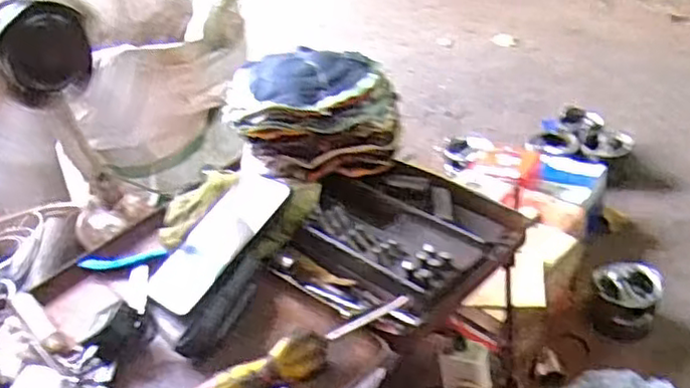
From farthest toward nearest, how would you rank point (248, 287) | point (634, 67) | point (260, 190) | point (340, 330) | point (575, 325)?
point (634, 67)
point (575, 325)
point (260, 190)
point (248, 287)
point (340, 330)

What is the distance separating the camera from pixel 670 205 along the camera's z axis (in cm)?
127.5

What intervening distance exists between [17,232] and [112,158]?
0.159 m

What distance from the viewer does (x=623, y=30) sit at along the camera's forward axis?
1.893 metres

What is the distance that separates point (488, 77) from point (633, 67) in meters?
0.361

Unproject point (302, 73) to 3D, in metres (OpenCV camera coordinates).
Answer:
(-0.046, -0.129, 0.728)

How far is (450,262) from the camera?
24.10 inches

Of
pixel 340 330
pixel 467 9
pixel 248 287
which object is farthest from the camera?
pixel 467 9

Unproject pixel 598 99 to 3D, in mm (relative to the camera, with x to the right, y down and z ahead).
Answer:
(606, -227, 1617)

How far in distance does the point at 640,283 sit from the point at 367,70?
1.869ft

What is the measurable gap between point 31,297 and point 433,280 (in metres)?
0.408

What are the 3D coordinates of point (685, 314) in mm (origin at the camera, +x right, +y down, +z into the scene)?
(521, 184, 1038)

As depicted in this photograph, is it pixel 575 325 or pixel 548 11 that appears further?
pixel 548 11

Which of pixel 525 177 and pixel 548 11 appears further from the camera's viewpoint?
pixel 548 11

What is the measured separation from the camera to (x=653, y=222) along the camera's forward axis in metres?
1.239

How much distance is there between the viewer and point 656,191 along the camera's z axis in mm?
1313

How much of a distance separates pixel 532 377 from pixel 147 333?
1.878 feet

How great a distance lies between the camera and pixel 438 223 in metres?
0.682

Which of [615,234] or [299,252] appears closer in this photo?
[299,252]

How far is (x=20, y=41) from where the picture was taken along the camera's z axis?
60.6cm

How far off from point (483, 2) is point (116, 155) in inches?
62.95

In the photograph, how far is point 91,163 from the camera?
74.3 cm

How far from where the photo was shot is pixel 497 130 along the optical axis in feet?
5.095
